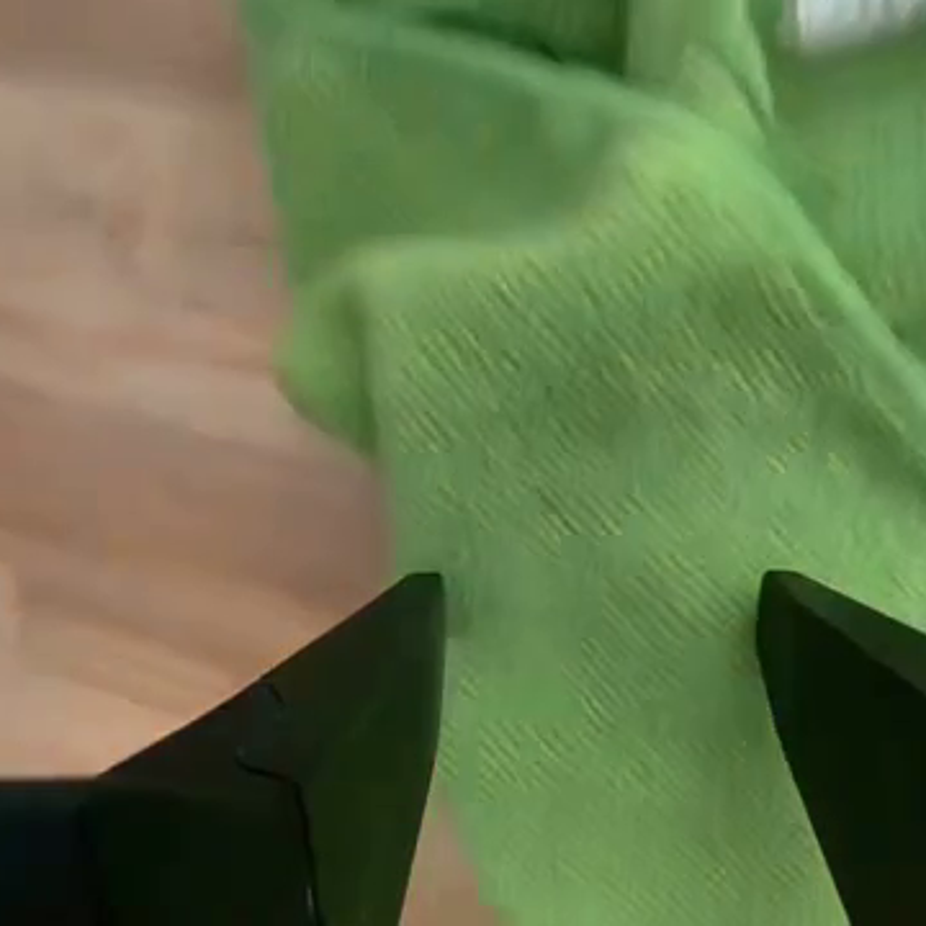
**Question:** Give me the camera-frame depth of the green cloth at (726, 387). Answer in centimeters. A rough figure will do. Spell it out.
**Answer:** Twelve centimetres

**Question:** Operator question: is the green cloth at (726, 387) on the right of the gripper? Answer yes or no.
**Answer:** Yes

